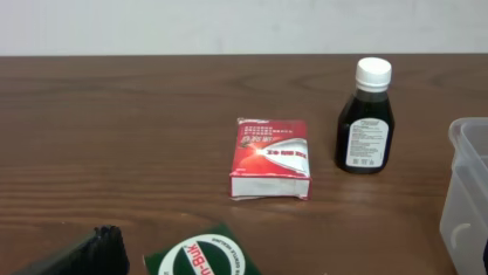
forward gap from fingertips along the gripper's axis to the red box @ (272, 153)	22.0 cm
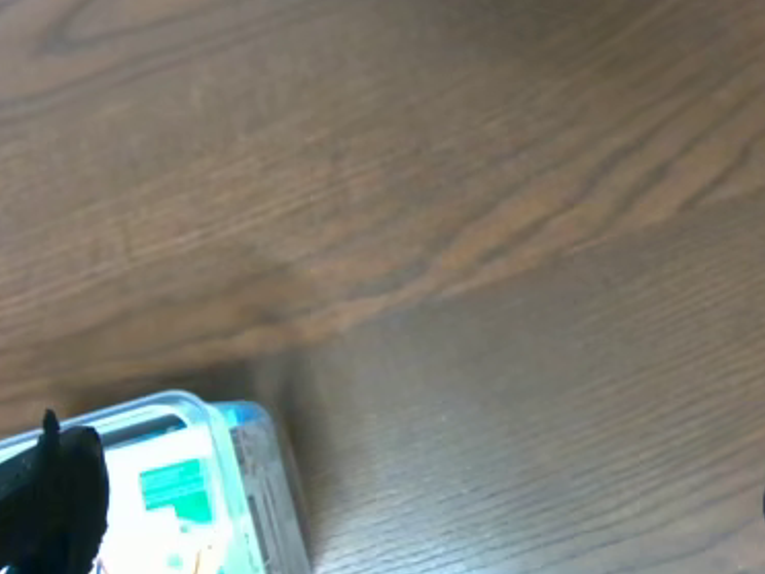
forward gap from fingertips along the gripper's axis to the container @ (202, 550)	16.2 cm
